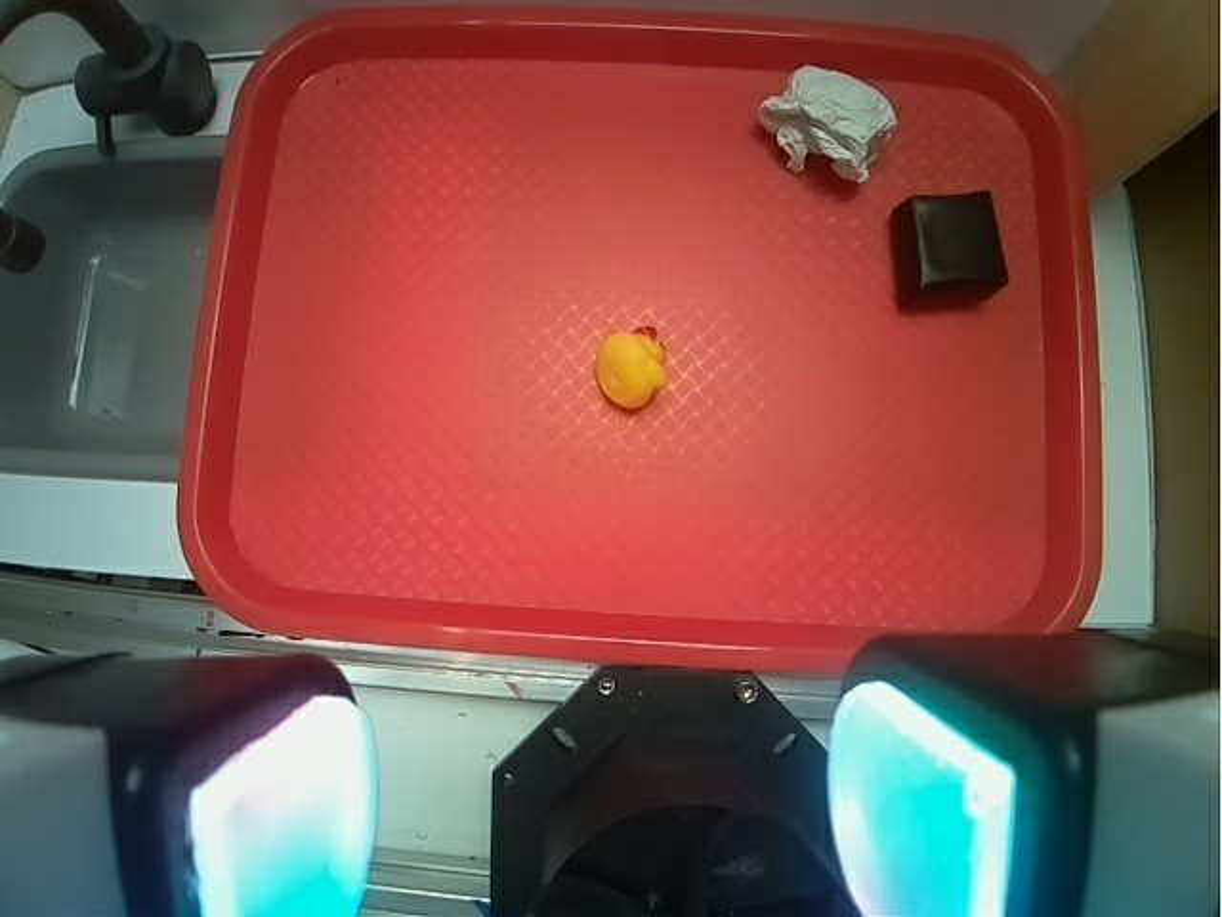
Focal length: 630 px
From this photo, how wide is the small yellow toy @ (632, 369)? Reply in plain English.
The width of the small yellow toy @ (632, 369) is 3.5 cm.

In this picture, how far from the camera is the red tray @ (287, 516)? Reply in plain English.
From the viewpoint of this photo, the red tray @ (287, 516) is 31.9 cm away.

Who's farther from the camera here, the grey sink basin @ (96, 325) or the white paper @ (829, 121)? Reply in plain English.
Of the grey sink basin @ (96, 325) and the white paper @ (829, 121), the one sitting further away is the grey sink basin.

